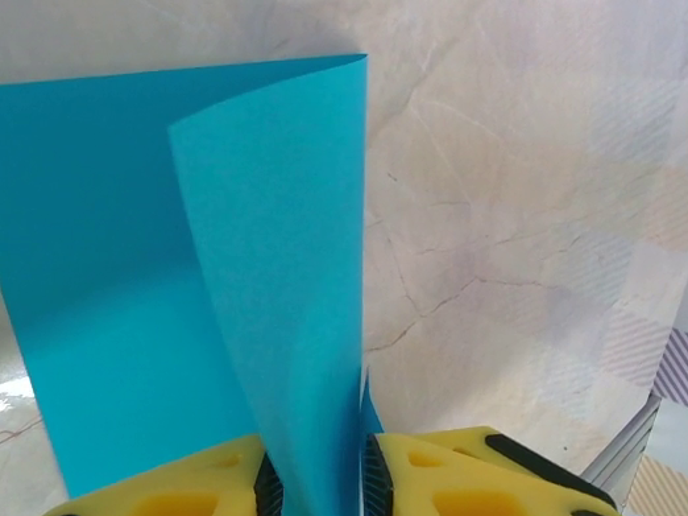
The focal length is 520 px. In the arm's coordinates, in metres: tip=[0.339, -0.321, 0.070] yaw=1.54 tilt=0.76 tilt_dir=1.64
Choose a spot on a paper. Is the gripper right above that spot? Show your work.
Paper: at (187, 313)
Going straight down, the gripper lands at: (185, 354)
Offset right in the image ≈ 0.002 m
Offset up in the image ≈ 0.010 m
Image right, in the arm's axes = (cos(yaw), sin(yaw)) = (cos(1.54), sin(1.54)) = (0.031, 1.000)
Image up, in the arm's axes = (-sin(yaw), cos(yaw)) = (-1.000, 0.031)
Move = offset right × image right + offset up × image up = 0.002 × (0.031, 1.000) + 0.010 × (-1.000, 0.031) = (-0.010, 0.002) m
Target = tip + move = (0.339, -0.321) + (-0.010, 0.002) = (0.329, -0.319) m
Length of the move = √((-0.010)² + 0.002²) = 0.010 m
Lined up (within 0.02 m)? 0.010 < 0.02, so yes
